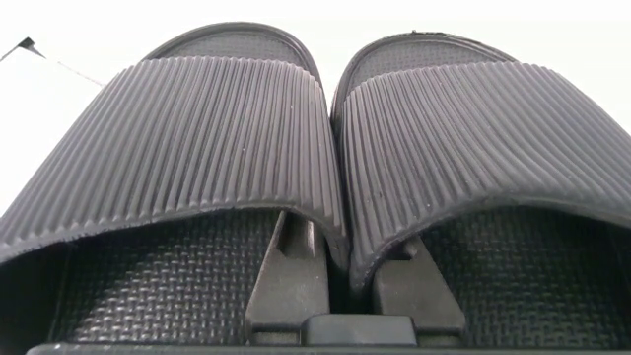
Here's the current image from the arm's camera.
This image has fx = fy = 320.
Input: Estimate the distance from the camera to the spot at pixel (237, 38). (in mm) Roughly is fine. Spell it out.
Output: one hundred forty-one millimetres
